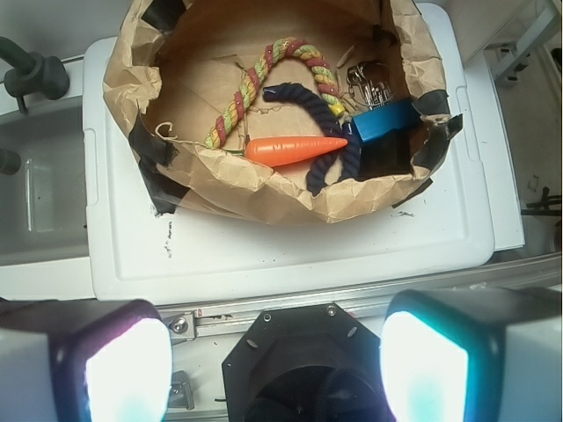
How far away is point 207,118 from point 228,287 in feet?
0.571

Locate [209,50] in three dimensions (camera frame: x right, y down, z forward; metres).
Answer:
(-0.061, -0.175, 0.301)

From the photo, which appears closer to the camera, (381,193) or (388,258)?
(381,193)

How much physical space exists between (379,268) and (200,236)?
0.594 ft

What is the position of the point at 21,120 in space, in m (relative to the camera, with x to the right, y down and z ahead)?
(-0.291, -0.113, 0.316)

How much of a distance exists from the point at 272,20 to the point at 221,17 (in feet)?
0.175

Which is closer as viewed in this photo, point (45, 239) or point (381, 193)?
point (381, 193)

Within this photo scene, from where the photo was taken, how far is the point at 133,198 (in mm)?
296

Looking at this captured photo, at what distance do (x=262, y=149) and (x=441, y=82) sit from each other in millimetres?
152

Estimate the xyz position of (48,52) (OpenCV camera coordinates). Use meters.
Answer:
(-0.250, -0.187, 0.303)

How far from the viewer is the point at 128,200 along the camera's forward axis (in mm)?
296

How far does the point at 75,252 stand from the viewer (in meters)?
0.305

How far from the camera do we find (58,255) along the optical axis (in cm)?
30.6

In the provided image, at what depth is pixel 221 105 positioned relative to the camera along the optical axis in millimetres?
298

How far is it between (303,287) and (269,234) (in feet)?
0.205

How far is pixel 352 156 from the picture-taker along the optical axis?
27.7 centimetres

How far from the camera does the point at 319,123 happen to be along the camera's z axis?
28.8cm

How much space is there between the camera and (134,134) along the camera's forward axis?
0.196 m

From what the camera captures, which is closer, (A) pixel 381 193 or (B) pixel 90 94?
(A) pixel 381 193

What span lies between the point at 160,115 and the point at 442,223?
1.019 feet

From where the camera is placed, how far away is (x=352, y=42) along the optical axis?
29.7 centimetres
